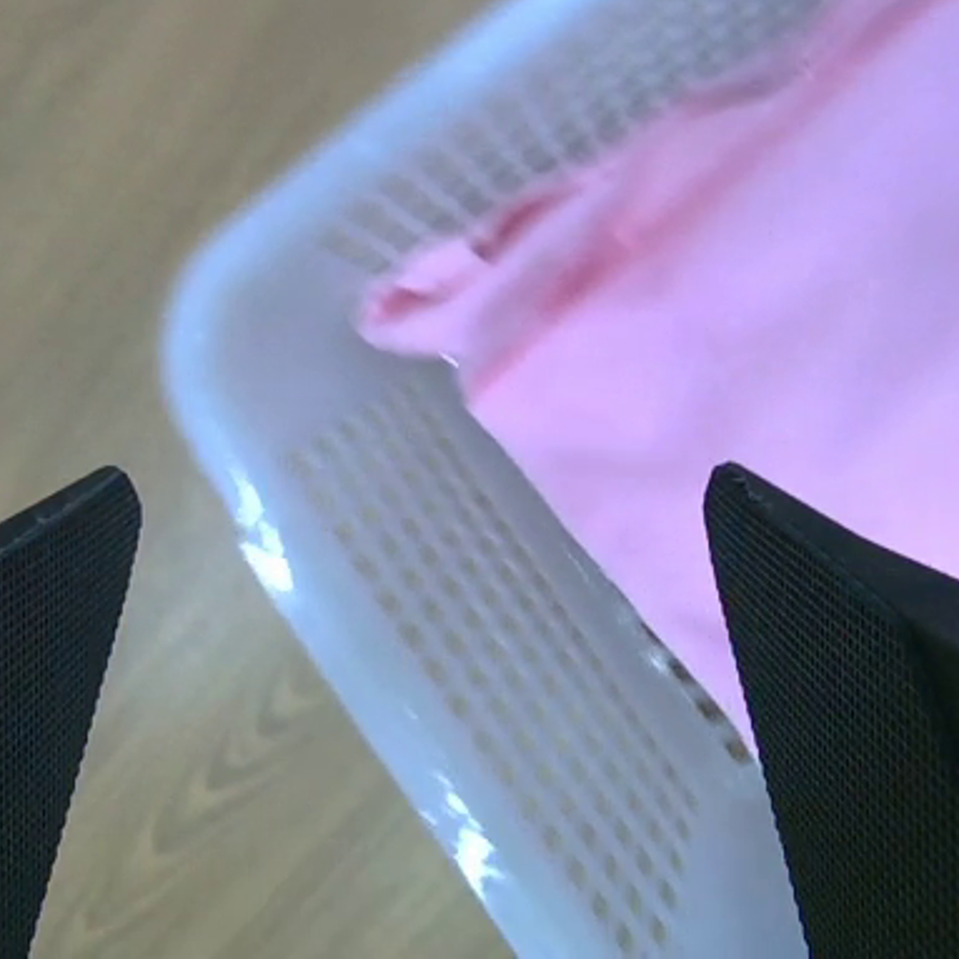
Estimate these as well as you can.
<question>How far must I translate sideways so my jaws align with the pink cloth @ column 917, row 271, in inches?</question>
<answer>right: 5.4 inches</answer>
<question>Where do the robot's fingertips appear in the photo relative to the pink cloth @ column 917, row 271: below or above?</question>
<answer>below</answer>
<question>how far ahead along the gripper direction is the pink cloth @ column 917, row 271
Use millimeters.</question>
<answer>115 millimeters</answer>
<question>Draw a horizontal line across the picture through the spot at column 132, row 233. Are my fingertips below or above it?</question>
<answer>below</answer>
